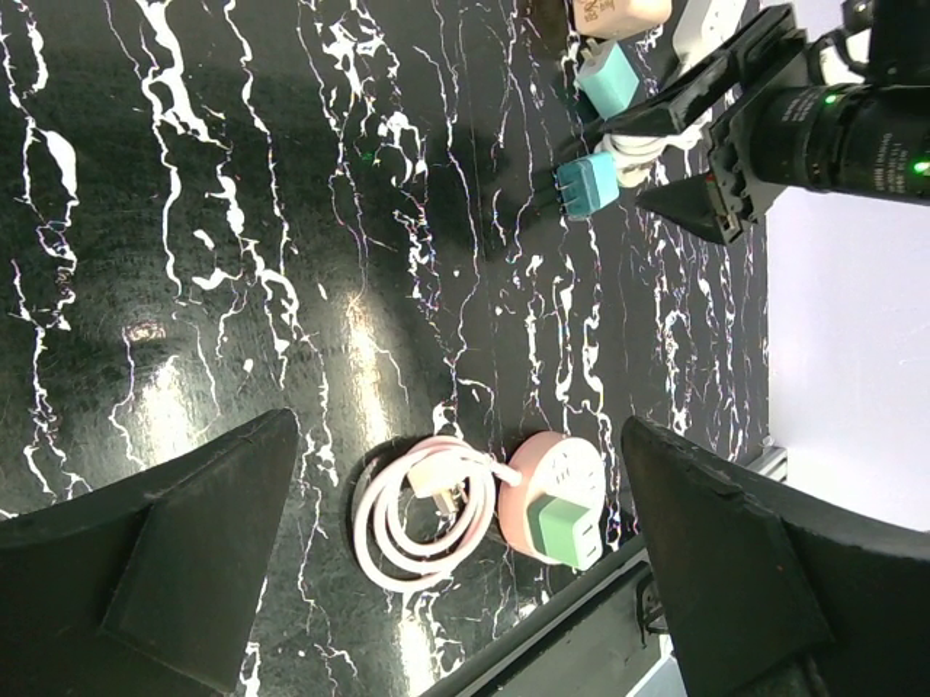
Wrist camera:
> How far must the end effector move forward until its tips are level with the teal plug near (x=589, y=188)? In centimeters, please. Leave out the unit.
30.4
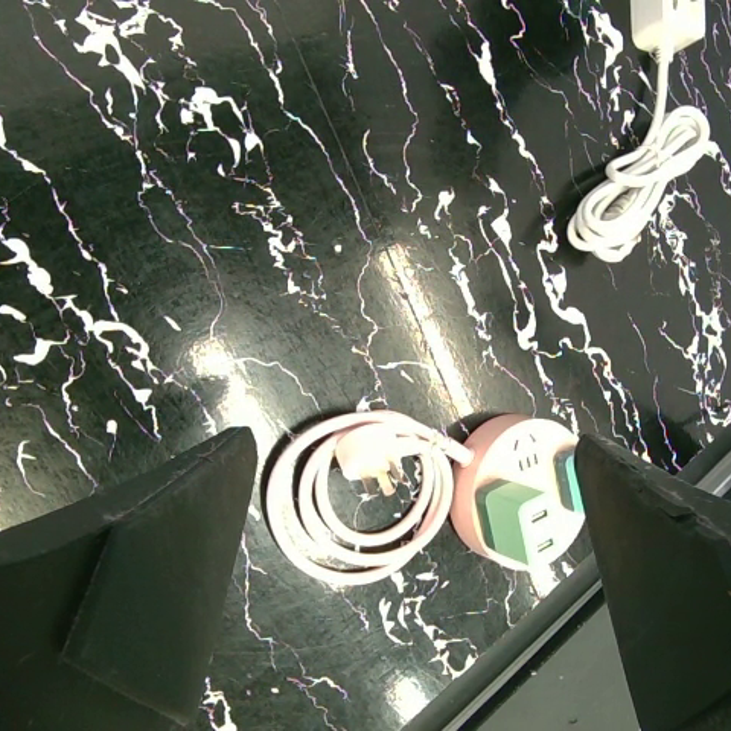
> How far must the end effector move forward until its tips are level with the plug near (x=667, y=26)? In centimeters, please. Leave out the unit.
40.7
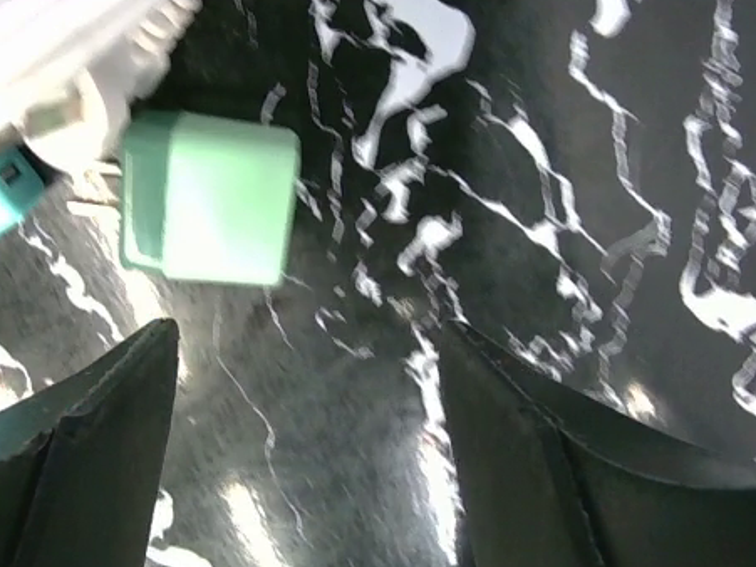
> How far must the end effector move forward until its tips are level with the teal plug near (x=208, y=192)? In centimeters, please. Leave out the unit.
3.8
